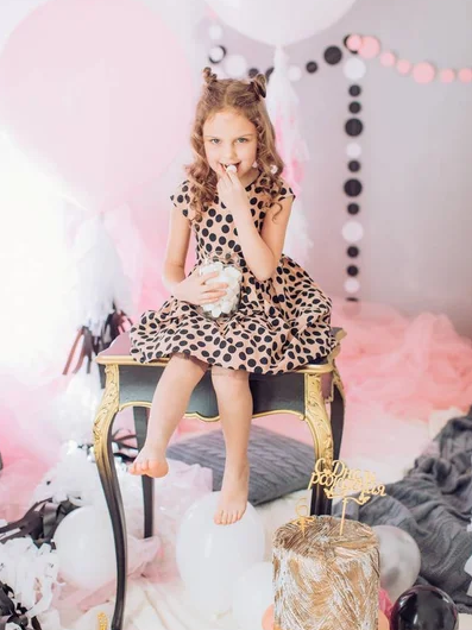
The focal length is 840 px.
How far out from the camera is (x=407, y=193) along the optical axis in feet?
13.3

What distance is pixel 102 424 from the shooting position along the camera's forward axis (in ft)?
6.17

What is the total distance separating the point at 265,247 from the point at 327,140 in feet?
7.68

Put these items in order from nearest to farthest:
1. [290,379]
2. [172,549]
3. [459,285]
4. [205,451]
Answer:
[290,379], [172,549], [205,451], [459,285]

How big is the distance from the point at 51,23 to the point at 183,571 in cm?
160

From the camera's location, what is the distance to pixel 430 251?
4.09m

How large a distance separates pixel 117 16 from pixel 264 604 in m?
1.73

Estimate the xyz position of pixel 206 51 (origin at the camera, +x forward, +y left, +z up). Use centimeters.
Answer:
(392, 14, 123)

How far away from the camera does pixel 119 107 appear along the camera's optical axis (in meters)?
2.49

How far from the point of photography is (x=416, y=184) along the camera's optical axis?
403 centimetres

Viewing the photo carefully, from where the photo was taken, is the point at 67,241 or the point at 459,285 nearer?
the point at 67,241

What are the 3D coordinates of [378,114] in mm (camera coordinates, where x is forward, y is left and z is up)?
(3999, -679, 953)

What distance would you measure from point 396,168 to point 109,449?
259 centimetres

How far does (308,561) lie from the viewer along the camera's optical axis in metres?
1.49

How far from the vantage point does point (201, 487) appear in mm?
2447

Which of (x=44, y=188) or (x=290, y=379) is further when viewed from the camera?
(x=44, y=188)

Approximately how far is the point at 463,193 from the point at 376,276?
0.57m

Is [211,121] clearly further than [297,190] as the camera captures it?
No

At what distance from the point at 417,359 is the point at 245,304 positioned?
6.31ft

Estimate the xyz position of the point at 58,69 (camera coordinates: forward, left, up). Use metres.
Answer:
(2.44, 0.51, 0.71)

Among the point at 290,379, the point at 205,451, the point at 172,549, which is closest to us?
the point at 290,379

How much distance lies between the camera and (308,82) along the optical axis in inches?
158

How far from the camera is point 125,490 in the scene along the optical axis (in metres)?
2.39
